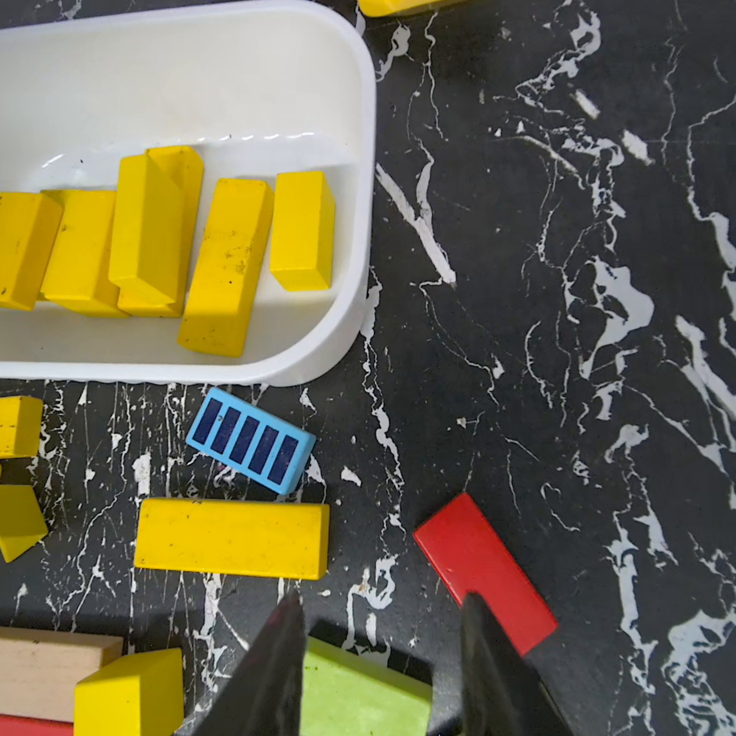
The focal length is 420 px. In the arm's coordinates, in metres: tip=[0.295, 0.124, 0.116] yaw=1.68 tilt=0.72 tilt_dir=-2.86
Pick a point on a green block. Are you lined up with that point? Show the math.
Green block: at (362, 699)
Where the gripper would land if it went straight down: (418, 550)
Gap right in the picture ≈ -0.022 m
Gap up in the picture ≈ -0.052 m
Picture right, in the arm's axes = (cos(yaw), sin(yaw)) = (cos(1.68), sin(1.68)) = (-0.109, 0.994)
Picture up, in the arm's axes = (-sin(yaw), cos(yaw)) = (-0.994, -0.109)
Move = gap right × picture right + gap up × picture up = -0.022 × (-0.109, 0.994) + (-0.052) × (-0.994, -0.109) = (0.054, -0.016) m
Goal = tip + move = (0.295, 0.124) + (0.054, -0.016) = (0.349, 0.108) m
Distance to move = √(0.054² + (-0.016)²) = 0.056 m
Lined up (within 0.02 m)? 0.056 ≥ 0.02, so no
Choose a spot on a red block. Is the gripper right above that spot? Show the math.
Red block: at (483, 569)
Where the gripper would land if it went straight down: (418, 550)
Gap right in the picture ≈ 0.029 m
Gap up in the picture ≈ -0.004 m
Picture right, in the arm's axes = (cos(yaw), sin(yaw)) = (cos(1.68), sin(1.68)) = (-0.109, 0.994)
Picture up, in the arm's axes = (-sin(yaw), cos(yaw)) = (-0.994, -0.109)
Move = gap right × picture right + gap up × picture up = 0.029 × (-0.109, 0.994) + (-0.004) × (-0.994, -0.109) = (0.001, 0.029) m
Goal = tip + move = (0.295, 0.124) + (0.001, 0.029) = (0.296, 0.153) m
Distance to move = √(0.001² + 0.029²) = 0.029 m
Lined up (within 0.02 m)? 0.029 ≥ 0.02, so no
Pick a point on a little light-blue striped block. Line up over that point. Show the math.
Little light-blue striped block: at (251, 440)
Where the gripper would land if it went straight down: (418, 550)
Gap right in the picture ≈ -0.078 m
Gap up in the picture ≈ 0.047 m
Picture right, in the arm's axes = (cos(yaw), sin(yaw)) = (cos(1.68), sin(1.68)) = (-0.109, 0.994)
Picture up, in the arm's axes = (-sin(yaw), cos(yaw)) = (-0.994, -0.109)
Move = gap right × picture right + gap up × picture up = -0.078 × (-0.109, 0.994) + 0.047 × (-0.994, -0.109) = (-0.038, -0.083) m
Goal = tip + move = (0.295, 0.124) + (-0.038, -0.083) = (0.257, 0.041) m
Distance to move = √((-0.038)² + (-0.083)²) = 0.091 m
Lined up before the move (within 0.02 m)? 0.091 ≥ 0.02, so no
